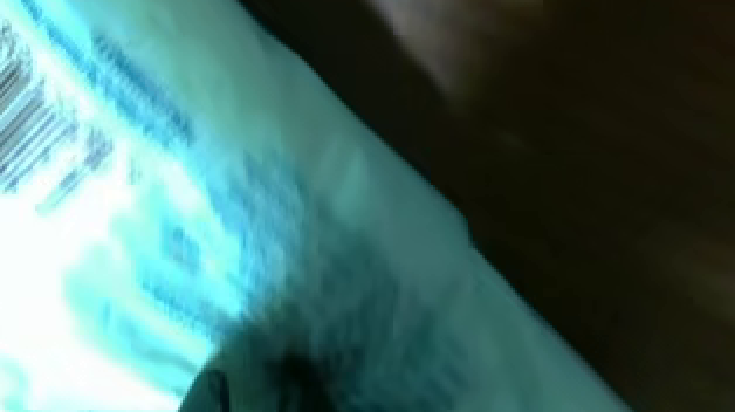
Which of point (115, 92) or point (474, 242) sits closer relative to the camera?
point (115, 92)

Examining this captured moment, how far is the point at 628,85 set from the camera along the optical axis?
9.0cm

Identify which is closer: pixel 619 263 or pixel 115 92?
pixel 115 92

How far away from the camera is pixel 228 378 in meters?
0.088

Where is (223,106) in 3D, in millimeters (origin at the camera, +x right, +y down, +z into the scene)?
(-16, -11, 80)

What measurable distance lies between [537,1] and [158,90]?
43 millimetres

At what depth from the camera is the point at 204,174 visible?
3.16 inches

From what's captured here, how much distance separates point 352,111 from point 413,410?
3.6 centimetres

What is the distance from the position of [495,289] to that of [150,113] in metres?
0.047

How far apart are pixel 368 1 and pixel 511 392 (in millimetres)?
48

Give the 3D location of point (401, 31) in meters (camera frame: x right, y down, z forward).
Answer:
(0.004, -0.021, 0.091)

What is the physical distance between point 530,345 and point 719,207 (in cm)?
2.7

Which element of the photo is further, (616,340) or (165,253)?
(616,340)

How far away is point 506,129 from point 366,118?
0.66 inches

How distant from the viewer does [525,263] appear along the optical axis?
0.103 metres

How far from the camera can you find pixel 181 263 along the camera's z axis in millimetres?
84

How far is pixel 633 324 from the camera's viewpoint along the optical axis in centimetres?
10.5

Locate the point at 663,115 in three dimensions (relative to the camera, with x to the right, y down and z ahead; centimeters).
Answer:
(3.3, -1.0, 9.1)

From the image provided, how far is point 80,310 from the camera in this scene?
0.089m

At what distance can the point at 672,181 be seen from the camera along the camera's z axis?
0.095 metres

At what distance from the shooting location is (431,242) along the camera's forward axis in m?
0.090
